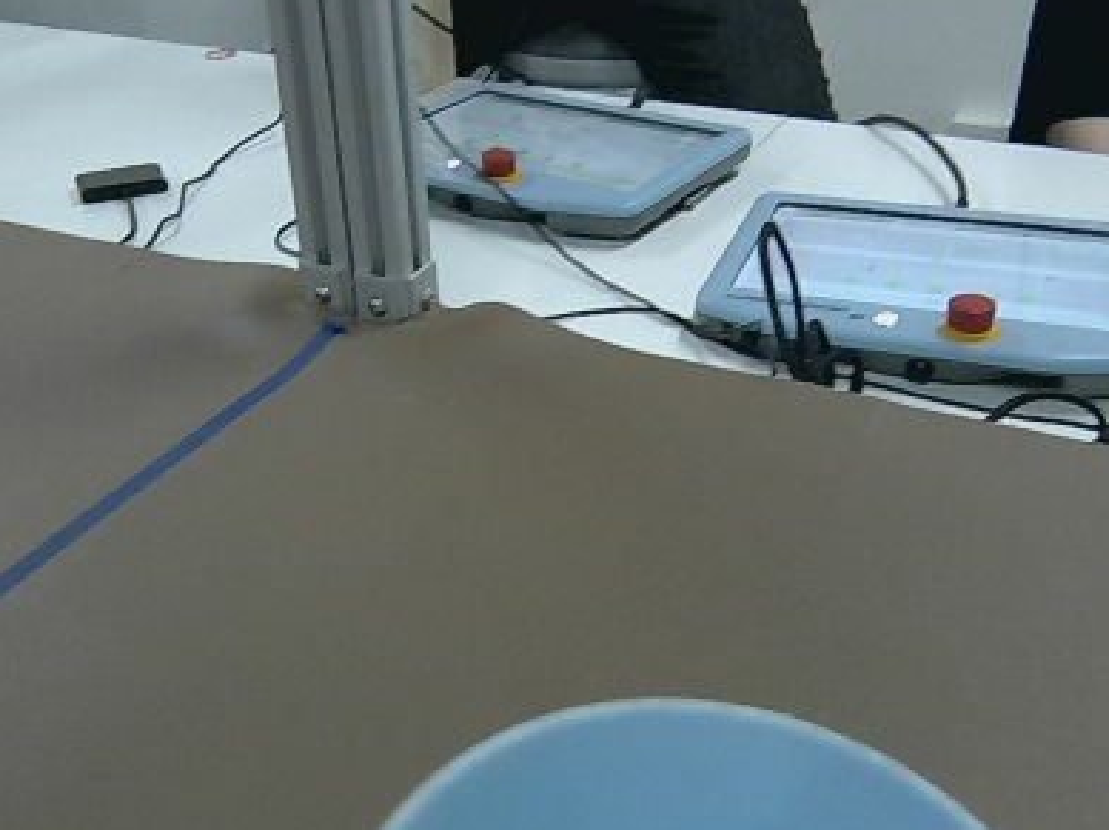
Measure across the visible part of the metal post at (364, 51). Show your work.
Physical span ≈ 6.4 cm
Endpoints: (278, 59), (412, 48)
Span in pixels = √((412 - 278)² + (59 - 48)²) = 134 px
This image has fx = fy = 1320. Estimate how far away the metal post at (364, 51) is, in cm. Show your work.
Distance from the camera = focal length × physical span / span in pixels = 1320 × 6.4 / 134 = 63.0 cm
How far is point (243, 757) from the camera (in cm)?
41.3
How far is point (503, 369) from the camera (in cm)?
62.5
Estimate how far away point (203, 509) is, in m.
0.532
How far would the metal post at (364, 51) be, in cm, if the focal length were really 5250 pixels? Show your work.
Distance from the camera = focal length × physical span / span in pixels = 5250 × 6.4 / 134 = 250.7 cm
